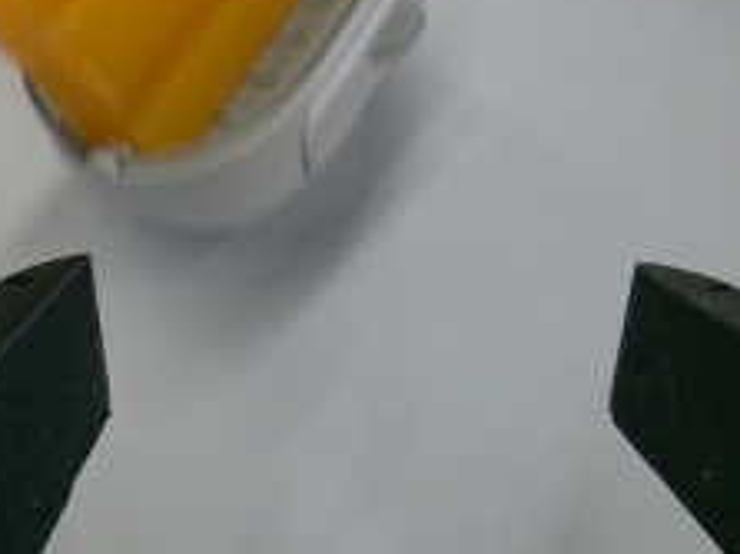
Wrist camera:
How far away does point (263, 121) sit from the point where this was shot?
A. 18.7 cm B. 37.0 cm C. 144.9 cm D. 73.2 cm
A.
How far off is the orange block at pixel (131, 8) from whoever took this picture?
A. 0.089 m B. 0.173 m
B.
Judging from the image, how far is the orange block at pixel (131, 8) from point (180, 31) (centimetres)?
1.4 cm
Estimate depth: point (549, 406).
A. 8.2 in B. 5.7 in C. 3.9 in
A.
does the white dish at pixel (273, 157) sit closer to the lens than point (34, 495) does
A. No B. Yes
A.
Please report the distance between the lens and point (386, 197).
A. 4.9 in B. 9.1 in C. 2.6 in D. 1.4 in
B.
